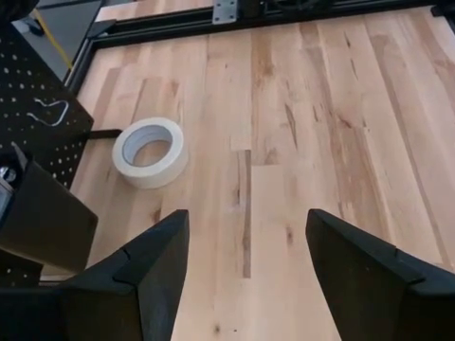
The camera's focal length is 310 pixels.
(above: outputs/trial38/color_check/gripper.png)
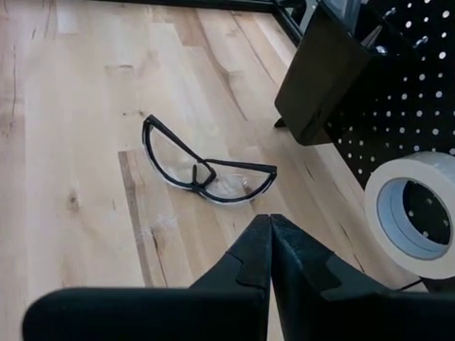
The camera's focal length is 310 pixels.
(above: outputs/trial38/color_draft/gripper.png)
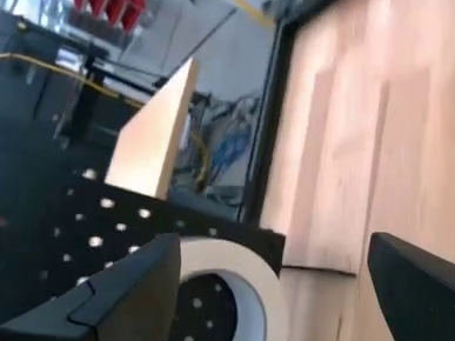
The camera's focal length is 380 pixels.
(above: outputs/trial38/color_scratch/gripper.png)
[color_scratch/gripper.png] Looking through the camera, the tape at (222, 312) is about 26.4cm away.
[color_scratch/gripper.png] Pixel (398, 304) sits 8.9cm from the camera.
